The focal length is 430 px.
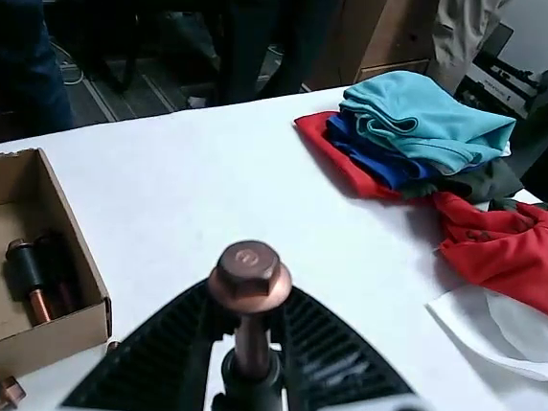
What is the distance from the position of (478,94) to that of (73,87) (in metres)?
2.059

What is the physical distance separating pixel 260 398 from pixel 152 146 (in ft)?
1.263

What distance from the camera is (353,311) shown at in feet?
1.233

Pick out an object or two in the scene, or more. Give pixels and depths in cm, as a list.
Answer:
- box (69, 223): 31.3 cm
- copper bolt (248, 277): 11.4 cm

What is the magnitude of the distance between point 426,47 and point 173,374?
2215 mm

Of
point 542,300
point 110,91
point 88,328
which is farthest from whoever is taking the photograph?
point 110,91

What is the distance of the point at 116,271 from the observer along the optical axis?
0.350m

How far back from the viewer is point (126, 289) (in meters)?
0.340

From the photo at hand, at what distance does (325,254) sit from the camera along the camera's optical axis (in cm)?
41.6

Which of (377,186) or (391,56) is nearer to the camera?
(377,186)

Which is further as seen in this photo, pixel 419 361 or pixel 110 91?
pixel 110 91

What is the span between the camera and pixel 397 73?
0.561 meters

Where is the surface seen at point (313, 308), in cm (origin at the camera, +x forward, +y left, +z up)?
(11.2, -1.0, -2.7)

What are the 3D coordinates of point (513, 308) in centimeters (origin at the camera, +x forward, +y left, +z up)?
(37.6, -20.7, -8.9)

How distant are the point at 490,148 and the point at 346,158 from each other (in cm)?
15.5

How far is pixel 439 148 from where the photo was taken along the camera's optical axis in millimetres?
440

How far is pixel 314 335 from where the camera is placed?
102 mm

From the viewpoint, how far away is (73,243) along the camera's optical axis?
31.4 centimetres
